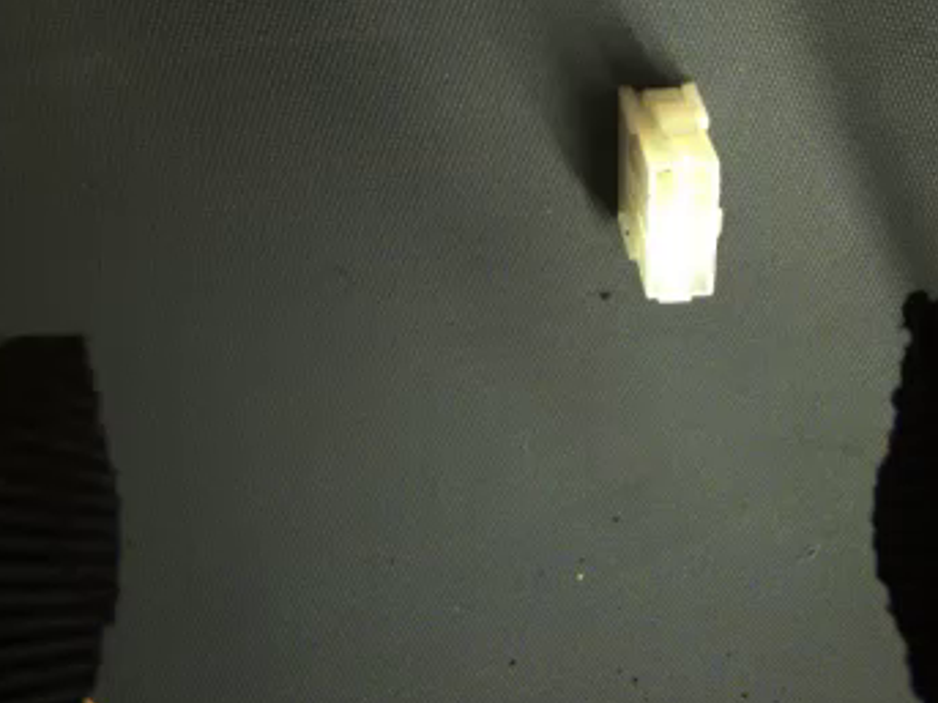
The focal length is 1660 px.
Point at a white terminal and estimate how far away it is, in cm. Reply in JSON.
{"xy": [671, 220], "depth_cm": 20.9}
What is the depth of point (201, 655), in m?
0.27
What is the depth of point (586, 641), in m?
0.27
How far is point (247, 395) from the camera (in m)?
0.24
